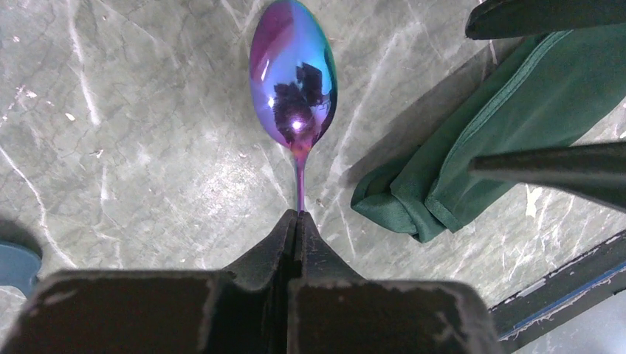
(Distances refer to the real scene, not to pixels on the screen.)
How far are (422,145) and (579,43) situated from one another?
3.82 inches

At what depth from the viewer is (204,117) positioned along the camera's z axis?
0.16m

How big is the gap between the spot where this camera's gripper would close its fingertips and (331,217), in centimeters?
7.2

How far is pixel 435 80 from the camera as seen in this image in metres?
0.18

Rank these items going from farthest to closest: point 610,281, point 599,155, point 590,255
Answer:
1. point 610,281
2. point 590,255
3. point 599,155

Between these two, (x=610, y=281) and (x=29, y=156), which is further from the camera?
(x=610, y=281)

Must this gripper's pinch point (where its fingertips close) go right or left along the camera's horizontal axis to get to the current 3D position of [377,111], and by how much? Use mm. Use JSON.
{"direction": "right", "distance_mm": 44}

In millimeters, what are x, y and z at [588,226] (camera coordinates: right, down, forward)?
(265, 45, 302)

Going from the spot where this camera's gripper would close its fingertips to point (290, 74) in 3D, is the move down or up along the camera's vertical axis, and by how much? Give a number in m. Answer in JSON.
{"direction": "up", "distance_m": 0.064}

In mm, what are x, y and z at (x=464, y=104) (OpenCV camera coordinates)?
(87, -43, 180)

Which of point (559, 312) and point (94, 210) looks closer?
point (94, 210)

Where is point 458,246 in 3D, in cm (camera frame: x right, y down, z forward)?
(12.5, 5.8, 27.0)

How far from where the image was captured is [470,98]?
180 millimetres

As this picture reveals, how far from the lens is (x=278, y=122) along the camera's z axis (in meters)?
0.15

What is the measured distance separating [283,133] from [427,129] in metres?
0.10

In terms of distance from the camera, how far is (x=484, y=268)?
0.970 ft

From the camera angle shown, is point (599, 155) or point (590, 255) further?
point (590, 255)

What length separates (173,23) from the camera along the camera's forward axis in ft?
0.46

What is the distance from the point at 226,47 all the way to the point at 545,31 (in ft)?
0.42

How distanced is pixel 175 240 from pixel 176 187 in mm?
38

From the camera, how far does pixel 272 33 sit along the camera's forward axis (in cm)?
13.9

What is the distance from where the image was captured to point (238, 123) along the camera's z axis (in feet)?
0.55

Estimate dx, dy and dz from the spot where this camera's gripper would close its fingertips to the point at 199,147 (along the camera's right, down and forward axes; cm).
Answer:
(-5.4, -3.4, 2.1)

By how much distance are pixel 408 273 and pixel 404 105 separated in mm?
153

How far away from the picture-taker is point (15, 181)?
6.15 inches

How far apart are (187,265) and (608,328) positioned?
0.57 metres

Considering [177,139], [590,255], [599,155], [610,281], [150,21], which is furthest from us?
[610,281]
